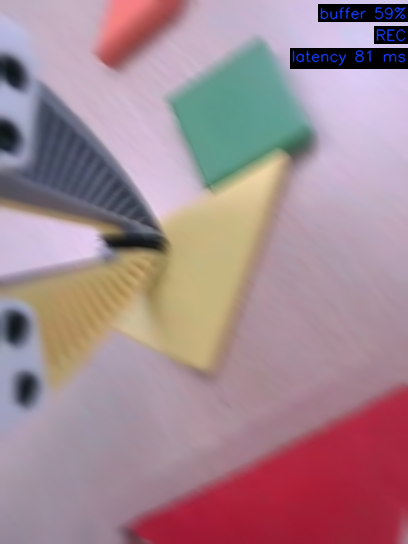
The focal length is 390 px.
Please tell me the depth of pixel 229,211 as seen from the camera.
122 millimetres
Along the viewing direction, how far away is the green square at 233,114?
121 millimetres
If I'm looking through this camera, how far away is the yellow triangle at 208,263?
124 millimetres
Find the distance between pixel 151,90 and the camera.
136 millimetres
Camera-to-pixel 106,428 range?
131 millimetres
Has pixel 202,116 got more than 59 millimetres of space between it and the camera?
yes
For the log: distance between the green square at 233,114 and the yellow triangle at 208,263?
47 millimetres
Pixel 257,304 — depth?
117 millimetres
